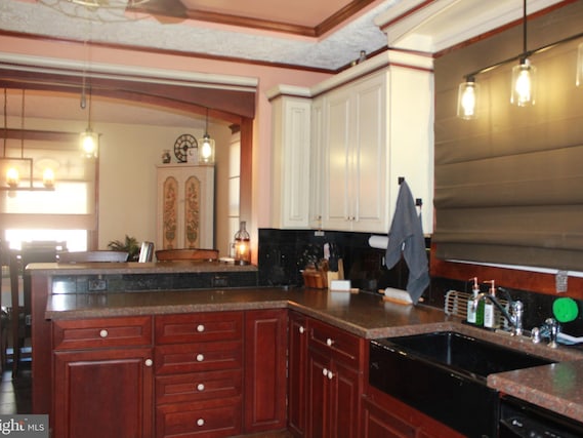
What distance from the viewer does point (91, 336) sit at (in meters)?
3.01

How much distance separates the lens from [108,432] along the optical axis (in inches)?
120

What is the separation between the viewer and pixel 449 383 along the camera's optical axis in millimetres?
2025

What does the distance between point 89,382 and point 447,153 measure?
7.60 feet

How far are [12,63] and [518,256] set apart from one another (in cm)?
327

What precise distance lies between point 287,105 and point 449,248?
1.59 metres

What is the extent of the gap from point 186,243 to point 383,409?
5.24 meters

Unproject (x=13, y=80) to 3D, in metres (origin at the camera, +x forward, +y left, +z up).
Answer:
(3.65, 1.83, 0.91)

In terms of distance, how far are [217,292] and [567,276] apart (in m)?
2.21

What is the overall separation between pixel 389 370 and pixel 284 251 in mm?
1808

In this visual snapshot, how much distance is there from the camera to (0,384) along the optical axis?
14.6 ft

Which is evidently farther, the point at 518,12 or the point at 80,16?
the point at 80,16

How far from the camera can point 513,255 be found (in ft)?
8.34

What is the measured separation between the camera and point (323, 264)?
3986 millimetres

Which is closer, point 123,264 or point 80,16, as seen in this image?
point 80,16

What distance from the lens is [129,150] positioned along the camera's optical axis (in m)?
7.72

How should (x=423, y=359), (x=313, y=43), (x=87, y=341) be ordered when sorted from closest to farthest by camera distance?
1. (x=423, y=359)
2. (x=87, y=341)
3. (x=313, y=43)

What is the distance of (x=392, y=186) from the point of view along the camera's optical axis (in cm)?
308

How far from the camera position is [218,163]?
7.28 meters

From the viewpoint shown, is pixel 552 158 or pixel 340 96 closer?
pixel 552 158

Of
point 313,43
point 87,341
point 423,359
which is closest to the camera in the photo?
point 423,359

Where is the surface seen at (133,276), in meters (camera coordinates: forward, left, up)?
(3.71, 1.06, -0.39)

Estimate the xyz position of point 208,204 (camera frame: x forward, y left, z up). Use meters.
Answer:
(7.23, 1.09, 0.19)
